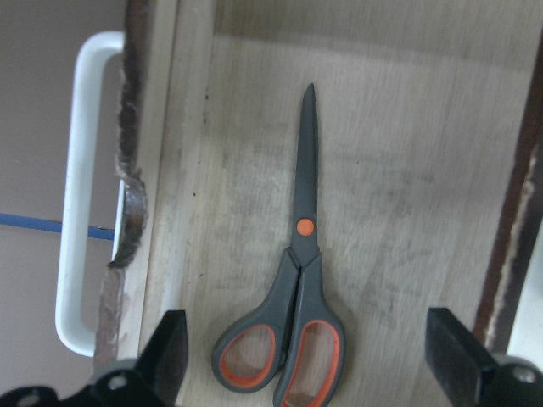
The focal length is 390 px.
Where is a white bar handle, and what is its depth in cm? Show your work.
Pixel: (103, 46)
Opposite edges: (71, 349), (101, 32)
Apparent size = sqrt((101 - 71)^2 + (349 - 32)^2) = 318 px
Real size: about 15.7 cm
Depth = focal length * real size / apparent size = 390 * 15.7 / 318 = 19.3 cm
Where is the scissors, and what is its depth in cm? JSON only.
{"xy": [293, 331], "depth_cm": 22.4}
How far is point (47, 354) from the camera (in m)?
0.357
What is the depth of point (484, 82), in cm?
21.2
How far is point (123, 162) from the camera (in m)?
0.159
